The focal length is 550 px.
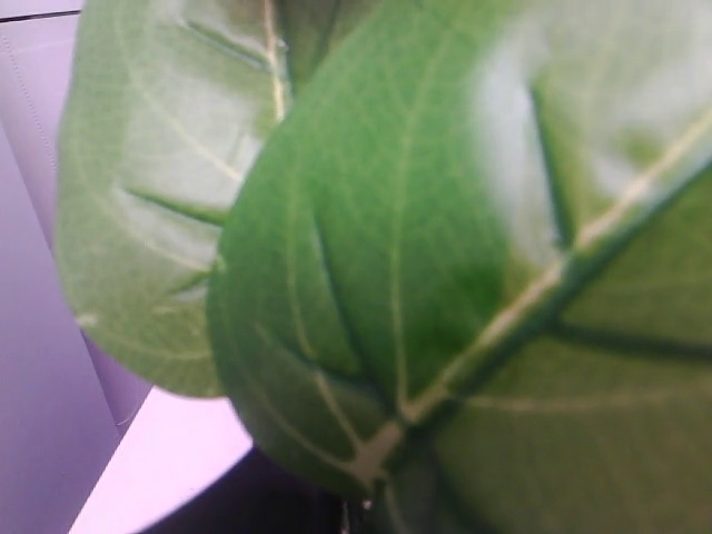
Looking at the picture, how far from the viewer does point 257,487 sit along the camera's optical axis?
6.7 centimetres

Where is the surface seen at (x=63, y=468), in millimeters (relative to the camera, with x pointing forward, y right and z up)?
(823, -431, -337)

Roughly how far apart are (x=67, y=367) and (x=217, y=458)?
48.3cm

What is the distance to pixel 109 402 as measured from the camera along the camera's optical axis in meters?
0.946

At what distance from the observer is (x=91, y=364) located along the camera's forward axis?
0.908 metres

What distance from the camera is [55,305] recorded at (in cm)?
84.3

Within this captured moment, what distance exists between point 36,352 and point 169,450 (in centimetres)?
40.2

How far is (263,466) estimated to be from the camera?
0.238 ft

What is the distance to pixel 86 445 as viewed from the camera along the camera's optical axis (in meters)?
0.879

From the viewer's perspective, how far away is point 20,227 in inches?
30.98

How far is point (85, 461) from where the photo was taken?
2.858ft

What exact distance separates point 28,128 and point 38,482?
0.497 metres

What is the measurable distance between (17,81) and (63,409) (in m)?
0.487

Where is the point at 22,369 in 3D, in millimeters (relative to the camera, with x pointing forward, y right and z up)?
(765, -458, -177)

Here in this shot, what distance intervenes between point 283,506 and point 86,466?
38.01 inches

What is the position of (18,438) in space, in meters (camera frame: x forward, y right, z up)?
(0.742, -0.450, -0.264)

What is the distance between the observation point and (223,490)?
0.221 ft
